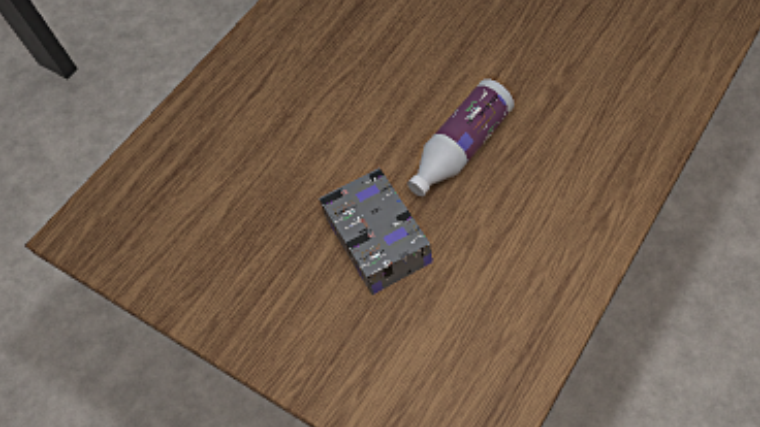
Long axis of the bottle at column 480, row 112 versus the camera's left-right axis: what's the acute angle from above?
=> 51°
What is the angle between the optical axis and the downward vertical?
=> 31°
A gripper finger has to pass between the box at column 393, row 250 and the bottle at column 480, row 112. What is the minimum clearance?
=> 1.0 inches
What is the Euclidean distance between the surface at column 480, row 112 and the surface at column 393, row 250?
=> 10.0 inches
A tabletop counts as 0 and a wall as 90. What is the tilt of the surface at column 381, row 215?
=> 0°
